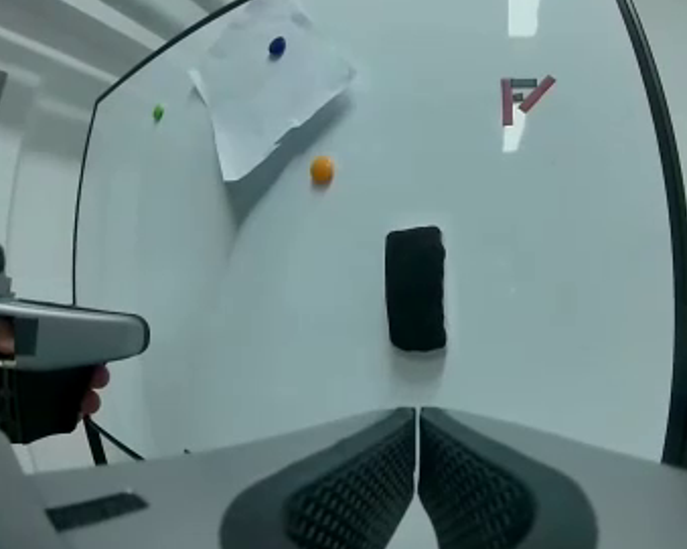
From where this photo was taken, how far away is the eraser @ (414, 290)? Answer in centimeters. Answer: ~28.3 cm
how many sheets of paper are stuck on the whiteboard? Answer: just one
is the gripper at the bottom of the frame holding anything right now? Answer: No, its jaws are closed with nothing visible between them.
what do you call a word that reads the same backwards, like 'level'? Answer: It's called a palindrome.
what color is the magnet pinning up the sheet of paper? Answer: dark blue
